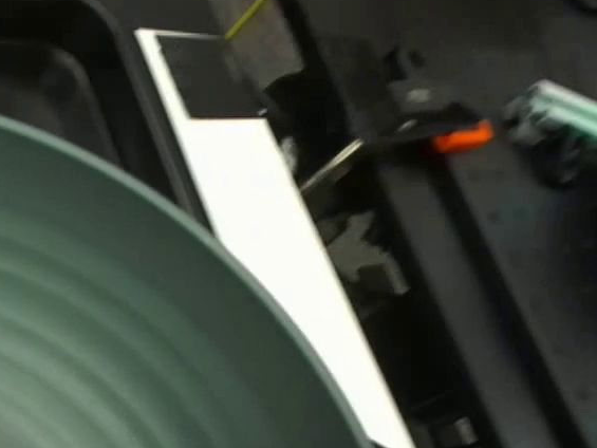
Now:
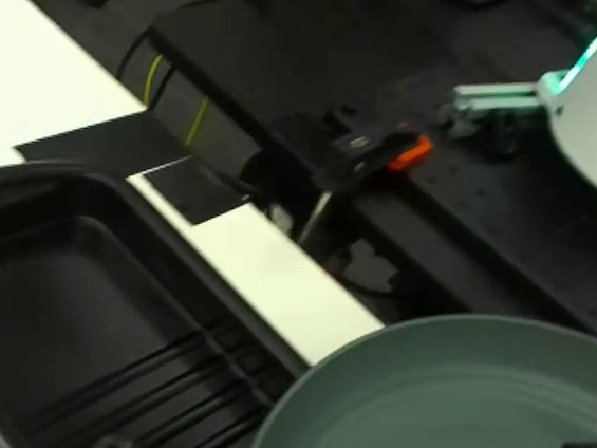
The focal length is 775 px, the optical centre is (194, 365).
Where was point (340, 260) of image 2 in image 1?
[334, 228]
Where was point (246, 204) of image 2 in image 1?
[260, 119]
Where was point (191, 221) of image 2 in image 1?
[188, 111]
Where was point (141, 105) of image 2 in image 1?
out of view
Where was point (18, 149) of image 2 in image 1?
out of view
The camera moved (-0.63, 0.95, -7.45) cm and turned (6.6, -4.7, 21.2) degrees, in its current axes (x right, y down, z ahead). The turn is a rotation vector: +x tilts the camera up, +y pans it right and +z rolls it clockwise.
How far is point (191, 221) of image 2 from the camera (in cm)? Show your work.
Same point in image 1: (188, 111)
Lens distortion: small
Without the rotation = (188, 111) rotated by (-6.6, 4.7, -21.2) degrees = (177, 212)
Parallax in x = 177 - 191 = -14 px
Pixels from centre = 177 - 194 = -17 px
Depth = (focal length · move right - pixels from centre · move ahead) / parallax = (775 · (-0.63) - (-17) · (-7.45)) / (-14) = (-488.25 - 126.65) / (-14) = -614.9 / (-14) = 43.9 cm
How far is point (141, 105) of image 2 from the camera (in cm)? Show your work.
Same point in image 1: out of view, so can't triangulate
Estimated depth ≈ 49.8 cm
